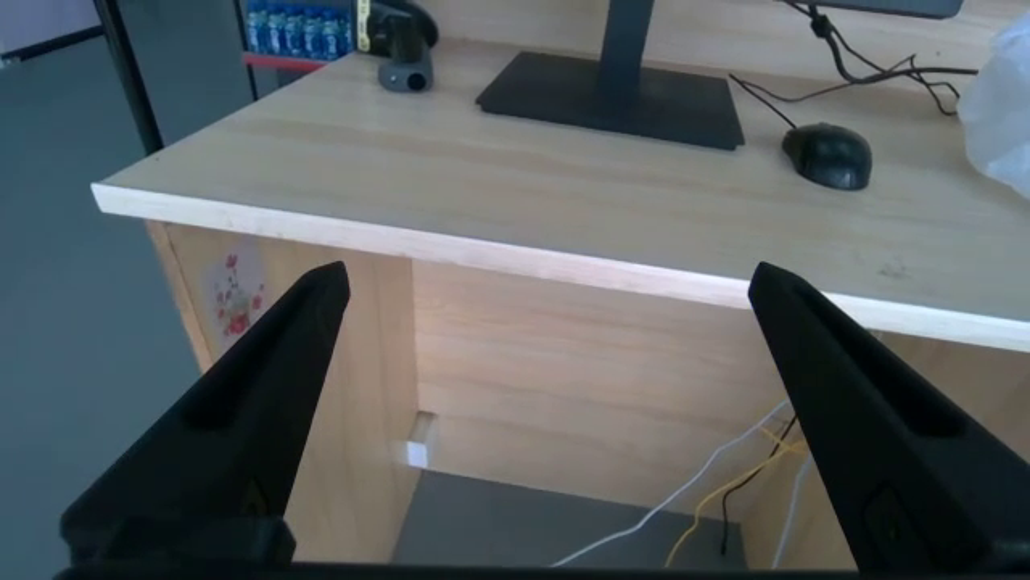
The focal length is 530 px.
(1) The bottle located at x=316, y=31 would end up on which side, left or right, if the picture were turned through 180°?
Options: left | right
Solution: right
(2) Seen from the reverse side of a transparent slide of this photo, which side of the bottle located at x=316, y=31 is the mouse on: right or left?
Options: left | right
Solution: left
(3) Scanning the photo from top to bottom, which of the bottle located at x=316, y=31 or the mouse would you reach first?
Options: the mouse | the bottle
Solution: the bottle
(4) Suppose the picture is drawn on a screen starting at its top row. Which shows up first, the bottle located at x=316, y=31 or the mouse?
Options: the bottle | the mouse
Solution: the bottle
(5) Does the mouse fall short of being as far from the camera as the bottle located at x=316, y=31?
Options: no | yes
Solution: yes
